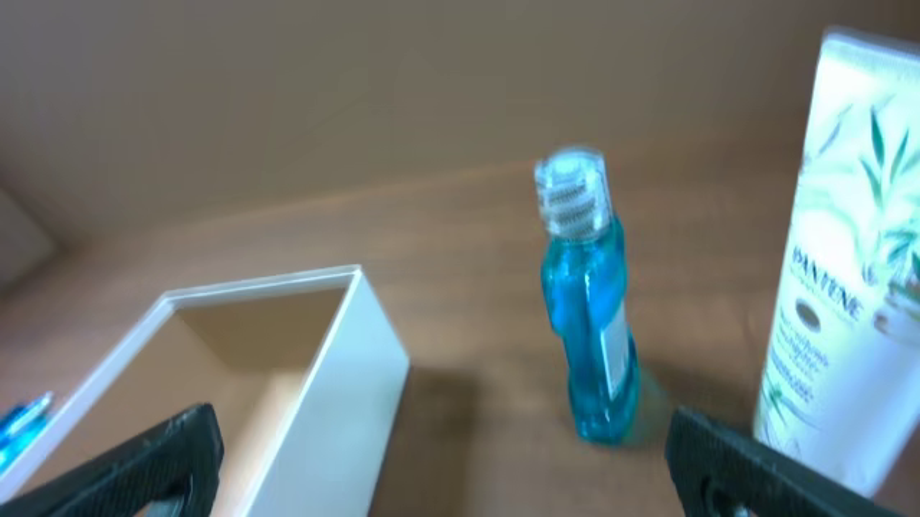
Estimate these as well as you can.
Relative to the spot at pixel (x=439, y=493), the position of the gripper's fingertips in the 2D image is higher.
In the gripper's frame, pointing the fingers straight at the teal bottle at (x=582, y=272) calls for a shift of 2.2 inches right and 0.9 inches down.
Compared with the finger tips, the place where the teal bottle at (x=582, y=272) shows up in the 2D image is higher.
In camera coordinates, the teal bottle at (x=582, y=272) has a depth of 8.3 inches.
